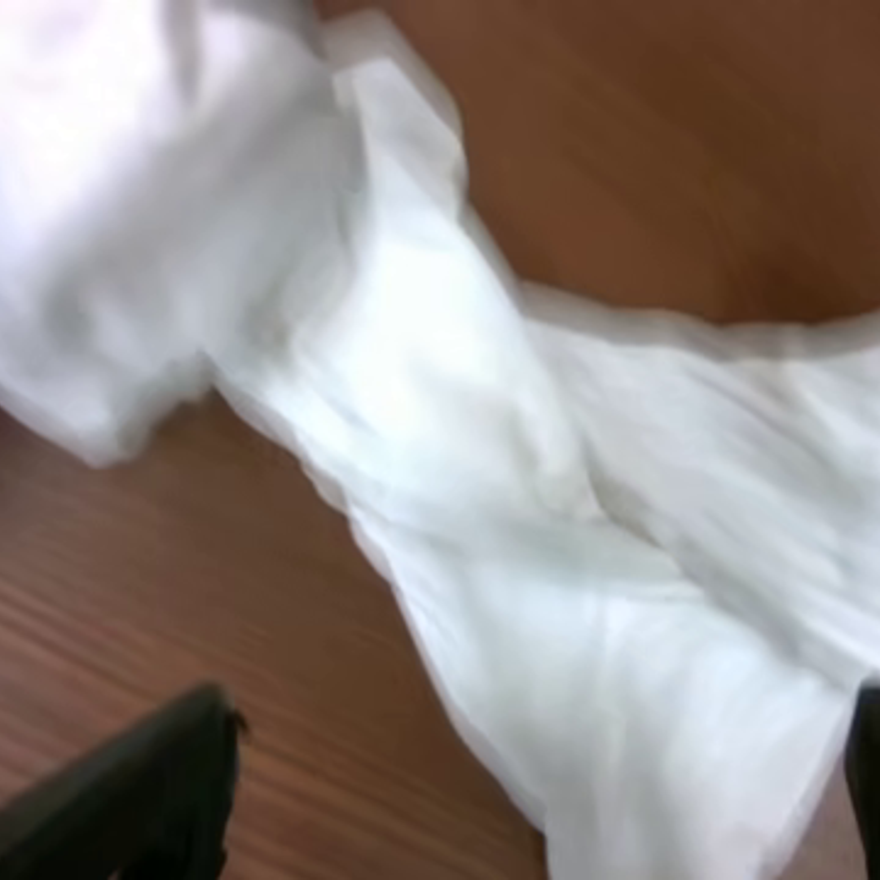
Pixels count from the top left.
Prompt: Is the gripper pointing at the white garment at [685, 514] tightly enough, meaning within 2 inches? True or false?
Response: false

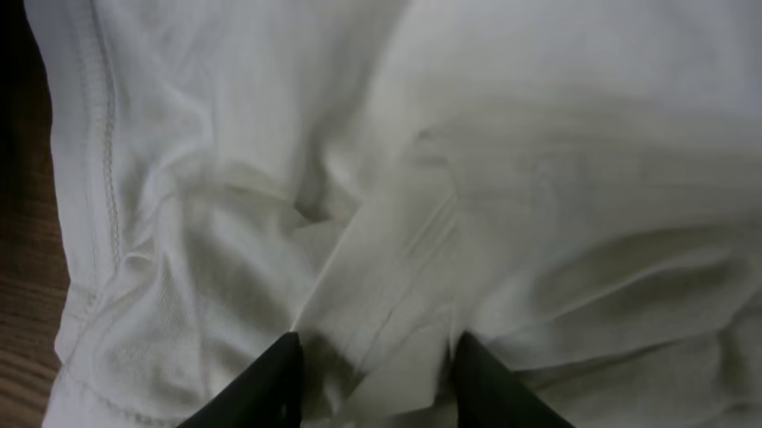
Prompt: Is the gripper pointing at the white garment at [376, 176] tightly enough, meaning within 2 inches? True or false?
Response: true

